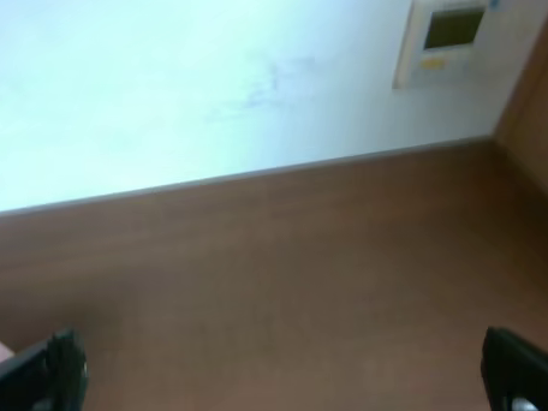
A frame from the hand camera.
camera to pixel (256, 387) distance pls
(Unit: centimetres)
42.9 centimetres
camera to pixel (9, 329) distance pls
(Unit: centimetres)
47.9 centimetres
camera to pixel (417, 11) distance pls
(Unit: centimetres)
52.9 centimetres
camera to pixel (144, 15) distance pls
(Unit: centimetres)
46.0 centimetres
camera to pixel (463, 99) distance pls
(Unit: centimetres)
66.2 centimetres
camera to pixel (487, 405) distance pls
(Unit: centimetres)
41.3 centimetres
